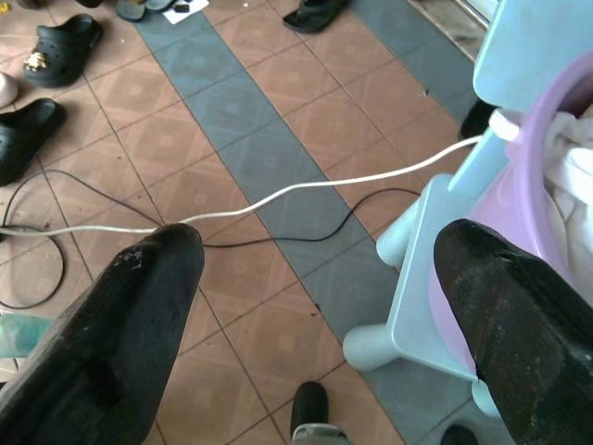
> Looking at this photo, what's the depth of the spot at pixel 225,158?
The distance between the lens and the spot at pixel 225,158 is 37.2 inches.
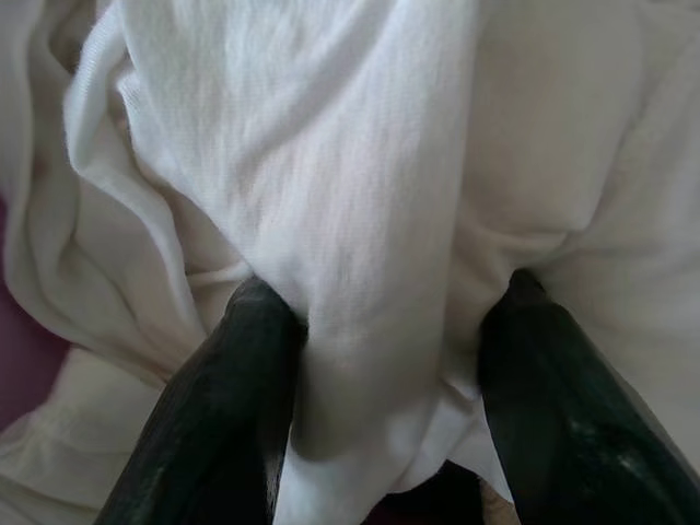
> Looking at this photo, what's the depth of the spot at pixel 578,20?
The distance between the lens and the spot at pixel 578,20 is 3.0 inches.
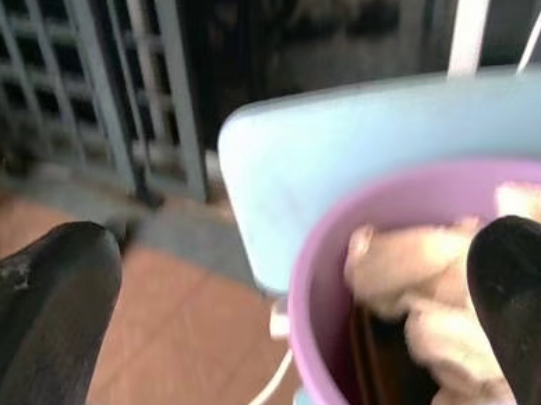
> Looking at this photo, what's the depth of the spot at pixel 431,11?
The distance between the lens and the spot at pixel 431,11 is 42.5 inches.
